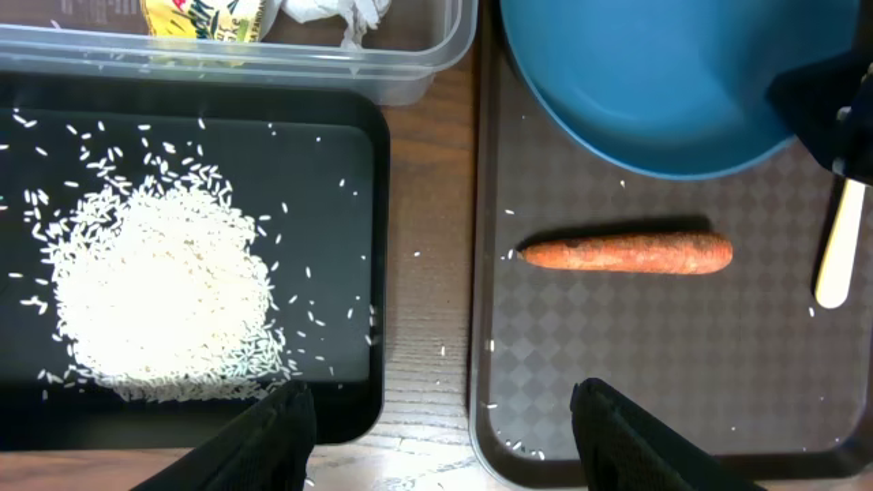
Would the carrot be right of centre in a horizontally flipped copy of this image?
[A] yes
[B] no
Answer:
B
If a curtain were drawn across the photo starting from the right edge, would the small pale blue bowl located at (x=649, y=72) be hidden before the centre is?
[A] no
[B] yes
Answer:
B
